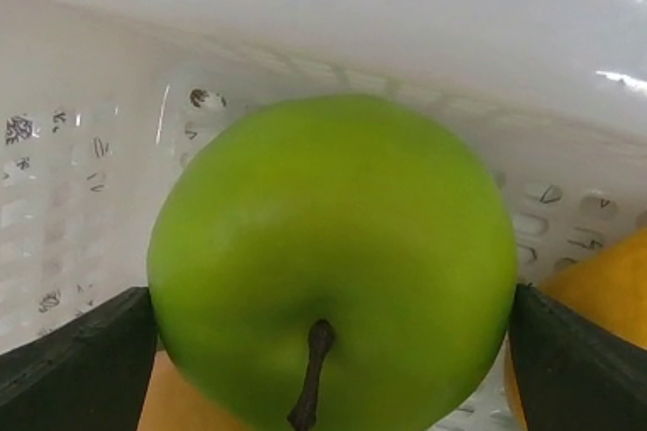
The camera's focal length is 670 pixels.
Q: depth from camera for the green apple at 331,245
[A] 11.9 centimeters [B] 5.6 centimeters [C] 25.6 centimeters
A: [A] 11.9 centimeters
